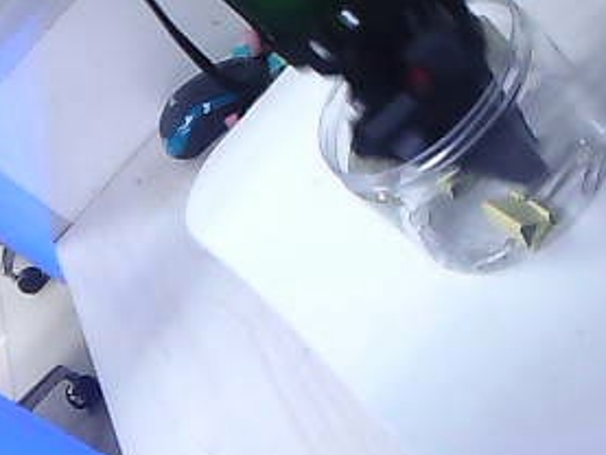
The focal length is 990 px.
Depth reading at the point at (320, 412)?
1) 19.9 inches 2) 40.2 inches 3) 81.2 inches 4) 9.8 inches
1
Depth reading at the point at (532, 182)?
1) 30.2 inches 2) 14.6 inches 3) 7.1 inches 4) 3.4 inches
2
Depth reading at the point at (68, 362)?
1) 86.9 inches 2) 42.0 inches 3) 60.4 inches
1
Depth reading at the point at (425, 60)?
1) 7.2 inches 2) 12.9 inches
2
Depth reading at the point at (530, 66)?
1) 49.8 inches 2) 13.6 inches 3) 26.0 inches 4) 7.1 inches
2
